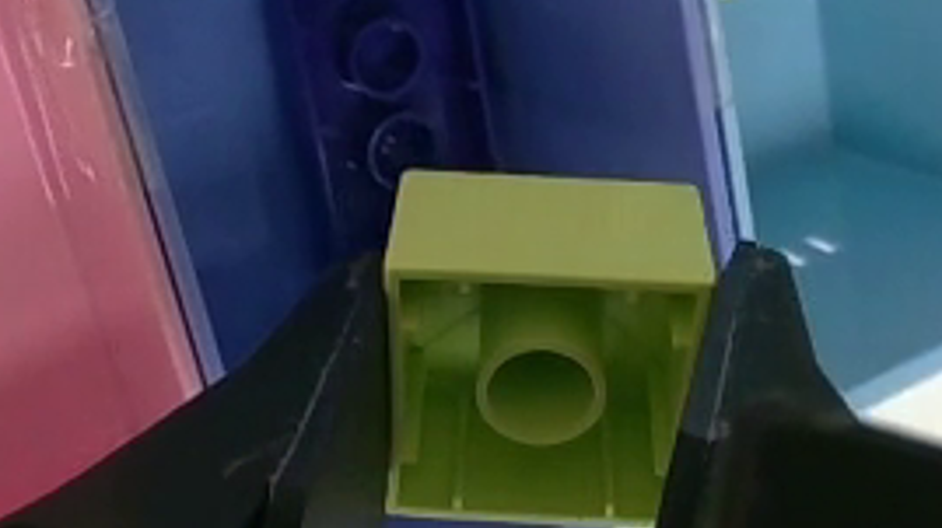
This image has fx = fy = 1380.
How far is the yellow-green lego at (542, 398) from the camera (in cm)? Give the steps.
Physical size ≈ 3.6 cm
Edges: (536, 523), (554, 181)
Apparent size = sqrt((554 - 536)^2 + (523 - 181)^2) = 342 px
Depth = focal length * physical size / apparent size = 1380 * 3.6 / 342 = 14.5 cm
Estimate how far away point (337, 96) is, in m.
0.221
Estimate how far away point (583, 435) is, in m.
0.145
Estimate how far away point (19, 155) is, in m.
0.209
